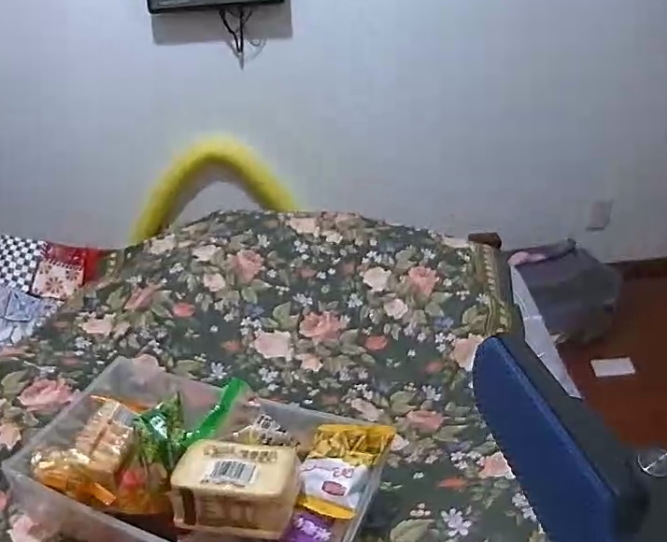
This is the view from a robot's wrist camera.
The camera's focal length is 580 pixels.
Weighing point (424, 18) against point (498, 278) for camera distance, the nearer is point (498, 278).
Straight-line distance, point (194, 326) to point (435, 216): 1.22 metres.
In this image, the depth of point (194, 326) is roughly 0.75 metres.
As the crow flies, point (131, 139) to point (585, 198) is 1.50 metres.
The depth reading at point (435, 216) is 1.83 metres.
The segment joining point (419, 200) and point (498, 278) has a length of 0.96 metres.
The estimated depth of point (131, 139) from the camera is 1.67 metres.
